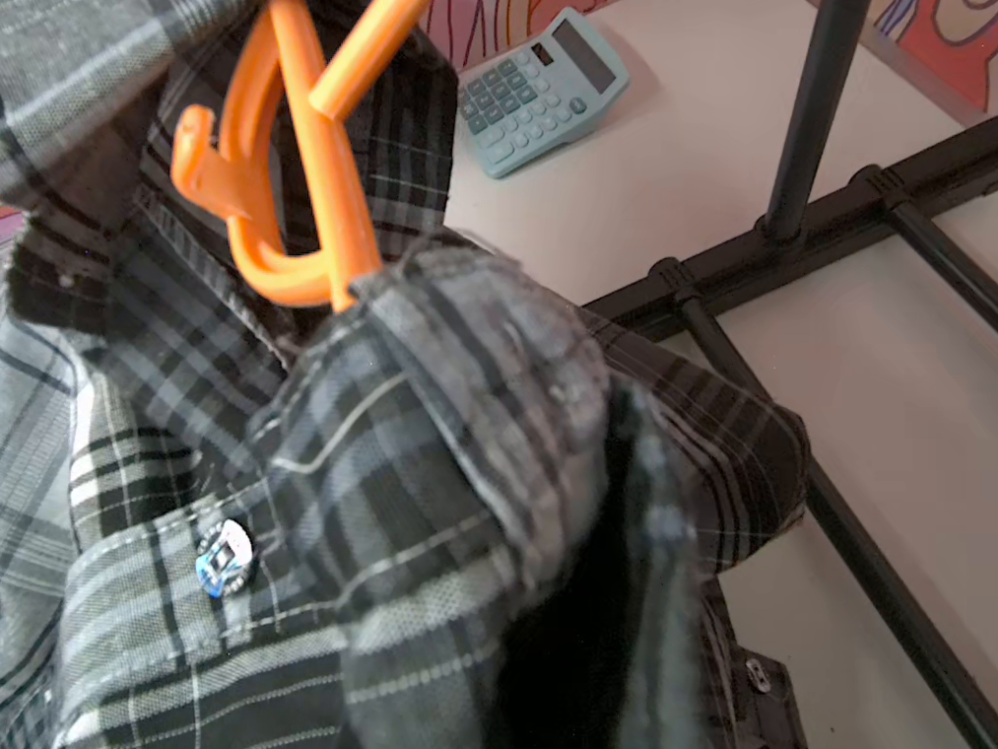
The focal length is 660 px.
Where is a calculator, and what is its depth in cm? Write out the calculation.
Pixel: (538, 97)
Opposite edges: (469, 142), (611, 47)
Span in the image = √((611 − 469)² + (142 − 47)²) = 171 px
Real span ≈ 14.8 cm
Distance from the camera = focal length × real span ÷ span in the image = 660 × 14.8 ÷ 171 = 57.1 cm
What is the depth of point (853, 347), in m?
0.444
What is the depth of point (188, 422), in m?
0.136
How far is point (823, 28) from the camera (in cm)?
34.1
